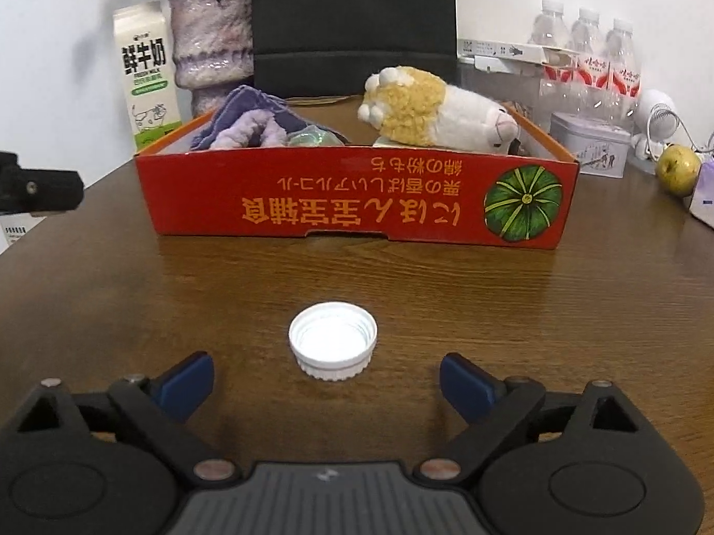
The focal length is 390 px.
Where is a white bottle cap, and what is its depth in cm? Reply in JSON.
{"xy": [333, 348], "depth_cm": 17.0}
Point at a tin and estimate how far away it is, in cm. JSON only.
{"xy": [590, 141], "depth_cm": 37.8}
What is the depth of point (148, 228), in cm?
31.8
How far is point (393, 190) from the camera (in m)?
0.250
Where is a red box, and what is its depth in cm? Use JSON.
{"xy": [354, 203], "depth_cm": 26.0}
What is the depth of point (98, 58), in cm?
57.0
